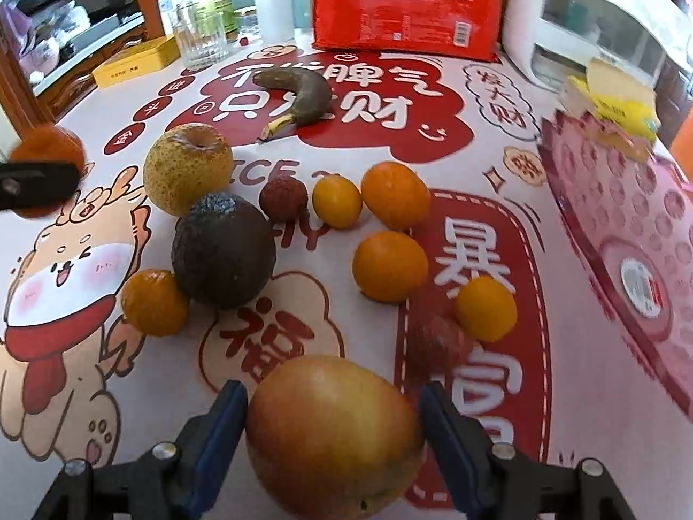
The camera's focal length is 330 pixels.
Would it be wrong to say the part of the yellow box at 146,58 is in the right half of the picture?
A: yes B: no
A
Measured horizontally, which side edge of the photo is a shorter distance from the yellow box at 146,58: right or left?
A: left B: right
A
